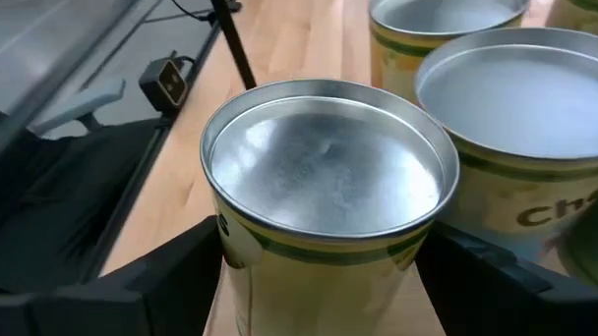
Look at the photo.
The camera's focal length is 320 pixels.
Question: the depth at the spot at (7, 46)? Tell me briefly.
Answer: Along the camera's viewing axis, the spot at (7, 46) is 1986 mm out.

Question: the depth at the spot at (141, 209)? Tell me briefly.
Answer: Along the camera's viewing axis, the spot at (141, 209) is 295 mm out.

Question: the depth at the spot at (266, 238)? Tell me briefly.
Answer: Along the camera's viewing axis, the spot at (266, 238) is 71 mm out.

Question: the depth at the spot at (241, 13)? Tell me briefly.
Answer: Along the camera's viewing axis, the spot at (241, 13) is 543 mm out.

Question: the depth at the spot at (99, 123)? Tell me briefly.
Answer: Along the camera's viewing axis, the spot at (99, 123) is 773 mm out.

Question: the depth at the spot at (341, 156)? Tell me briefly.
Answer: Along the camera's viewing axis, the spot at (341, 156) is 90 mm out.

